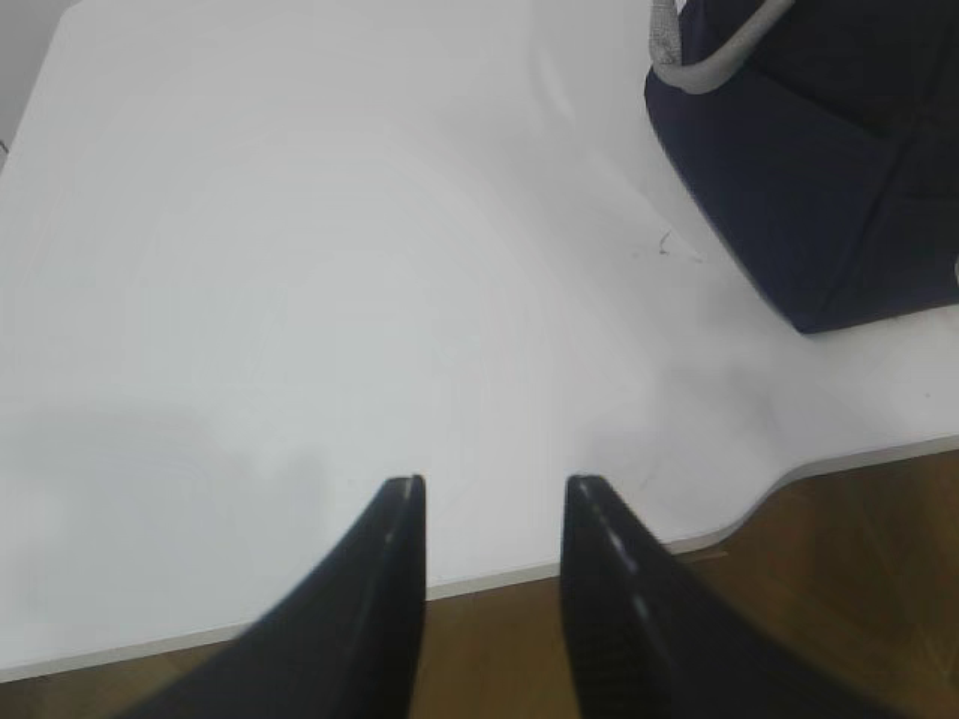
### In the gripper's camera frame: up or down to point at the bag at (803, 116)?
Up.

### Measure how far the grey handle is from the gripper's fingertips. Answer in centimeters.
29.8 cm.

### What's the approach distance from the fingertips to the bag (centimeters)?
24.0 cm.

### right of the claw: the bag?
Yes.

